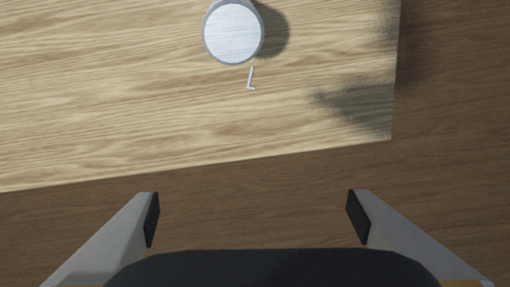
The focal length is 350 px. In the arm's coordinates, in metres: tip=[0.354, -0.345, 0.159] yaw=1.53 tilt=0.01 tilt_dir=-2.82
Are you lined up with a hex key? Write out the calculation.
Hex key: pixel (249, 79)
Where the gripper would land: (237, 58)
Gap right in the picture ≈ 0.020 m
Gap up in the picture ≈ -0.055 m
Picture right, in the arm's axes = (cos(yaw), sin(yaw)) = (cos(1.53), sin(1.53)) = (0.041, 0.999)
Picture up, in the arm's axes = (-sin(yaw), cos(yaw)) = (-0.999, 0.041)
Move = gap right × picture right + gap up × picture up = 0.020 × (0.041, 0.999) + (-0.055) × (-0.999, 0.041) = (0.056, 0.018) m
New position = tip + move = (0.354, -0.345) + (0.056, 0.018) = (0.410, -0.327) m
Distance to move = √(0.056² + 0.018²) = 0.059 m
Lined up (within 0.02 m)? 0.059 ≥ 0.02, so no
